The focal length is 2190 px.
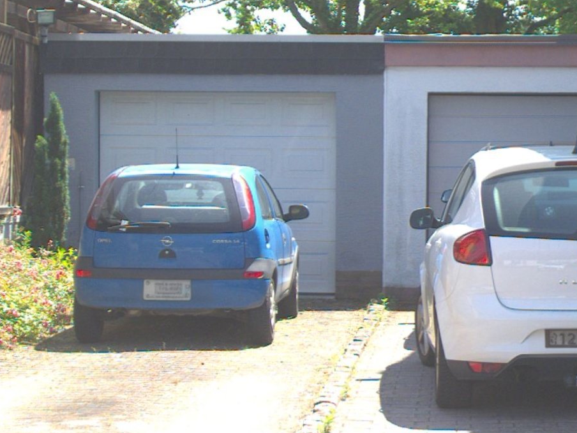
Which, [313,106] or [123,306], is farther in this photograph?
[313,106]

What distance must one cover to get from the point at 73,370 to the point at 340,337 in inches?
129

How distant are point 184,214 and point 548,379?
5278mm

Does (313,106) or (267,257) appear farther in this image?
(313,106)

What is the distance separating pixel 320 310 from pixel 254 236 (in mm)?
4006

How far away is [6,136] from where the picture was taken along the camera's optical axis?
20.0 meters

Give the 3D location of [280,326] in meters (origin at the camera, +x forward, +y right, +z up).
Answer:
(17.65, -0.07, -0.88)

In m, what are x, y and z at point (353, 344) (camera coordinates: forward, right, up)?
(17.95, 0.53, -1.04)

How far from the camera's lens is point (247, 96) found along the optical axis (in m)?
22.7

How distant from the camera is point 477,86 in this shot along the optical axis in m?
22.1

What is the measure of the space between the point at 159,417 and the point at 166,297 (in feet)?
14.1

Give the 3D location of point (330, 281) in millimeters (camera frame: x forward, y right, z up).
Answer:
(22671, 443, -664)

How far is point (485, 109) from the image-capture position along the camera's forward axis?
73.7ft

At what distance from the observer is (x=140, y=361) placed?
1645 centimetres

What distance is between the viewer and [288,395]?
14.5m

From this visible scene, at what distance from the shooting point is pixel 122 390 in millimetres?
14567

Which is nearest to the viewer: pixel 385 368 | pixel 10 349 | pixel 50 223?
pixel 385 368

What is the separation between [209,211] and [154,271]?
0.65 metres

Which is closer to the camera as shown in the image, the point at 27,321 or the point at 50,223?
the point at 27,321

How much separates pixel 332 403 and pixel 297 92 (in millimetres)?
8747

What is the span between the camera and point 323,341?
18.3m

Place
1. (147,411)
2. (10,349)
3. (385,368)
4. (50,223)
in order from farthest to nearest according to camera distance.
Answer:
(50,223) → (10,349) → (385,368) → (147,411)

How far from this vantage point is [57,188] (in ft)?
70.5
